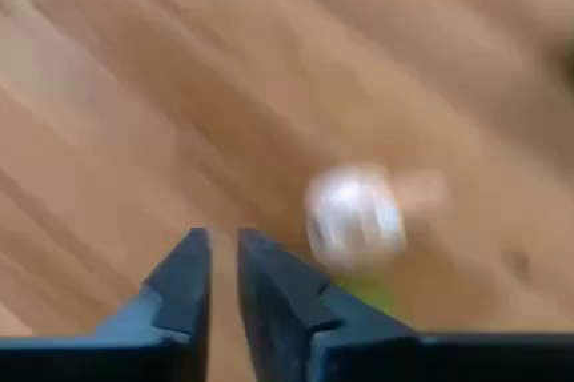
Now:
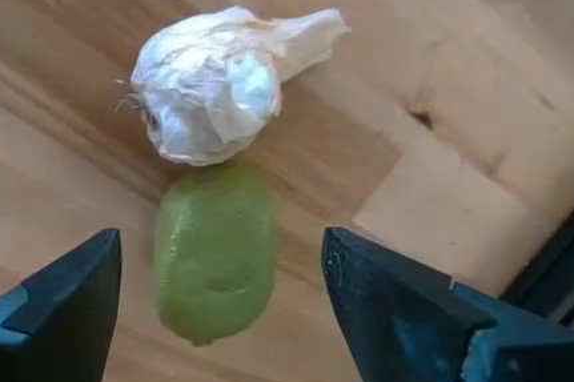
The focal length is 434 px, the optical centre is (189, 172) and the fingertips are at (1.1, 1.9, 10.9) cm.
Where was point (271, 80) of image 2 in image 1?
[397, 215]
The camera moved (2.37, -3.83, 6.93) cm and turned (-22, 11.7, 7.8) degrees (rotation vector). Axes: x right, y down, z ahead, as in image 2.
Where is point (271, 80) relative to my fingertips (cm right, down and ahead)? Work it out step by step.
Same point in image 1: (397, 215)
Lens distortion: small
With the camera's turn undone = (397, 215) rotated by (22, -11.7, -7.8) degrees = (295, 25)
Shift in y = 25 - 80 = -55 px
Pixels from centre = 25 - 172 = -147 px
Depth = (focal length * move down - pixels from centre * move ahead) / shift = (434 * (-3.83) - (-147) * 6.93) / (-55) = (-1662.22 - (-1018.71)) / (-55) = -643.51 / (-55) = 11.7 cm
Right of the camera = (x - centre x) * depth / focal length = (271 - 189) * 11.7 / 434 = 2.2 cm
Down from the camera = (y - centre y) * depth / focal length = (80 - 172) * 11.7 / 434 = -2.5 cm
From the fingertips = (right, down, depth) - fingertips = (2.2, -2.5, 11.7) - (1.1, 1.9, 10.9) = (1.1, -4.4, 0.8) cm
Between the fingers? no
